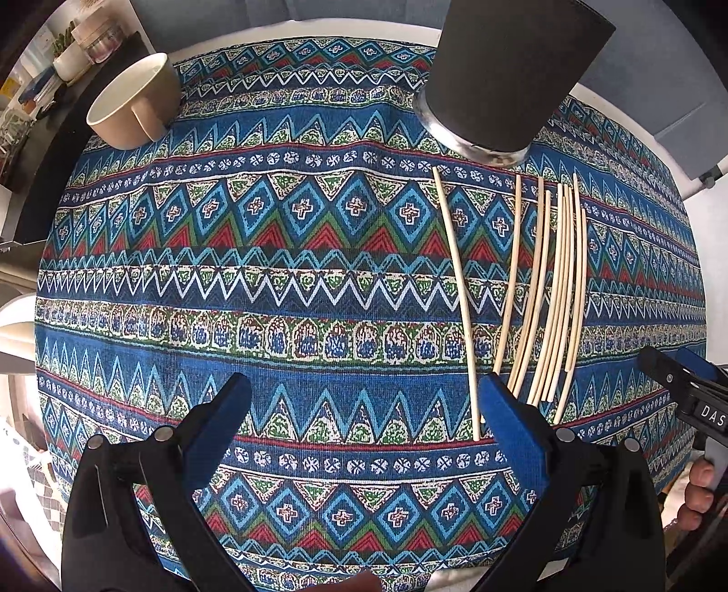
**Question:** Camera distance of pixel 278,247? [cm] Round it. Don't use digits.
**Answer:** Nineteen centimetres

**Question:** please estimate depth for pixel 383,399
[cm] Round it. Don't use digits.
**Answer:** Seventeen centimetres

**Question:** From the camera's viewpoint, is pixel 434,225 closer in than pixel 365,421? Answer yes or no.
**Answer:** No

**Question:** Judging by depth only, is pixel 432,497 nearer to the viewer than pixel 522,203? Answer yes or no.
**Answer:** Yes

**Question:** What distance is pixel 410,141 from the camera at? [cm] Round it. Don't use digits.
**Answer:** Twenty-one centimetres

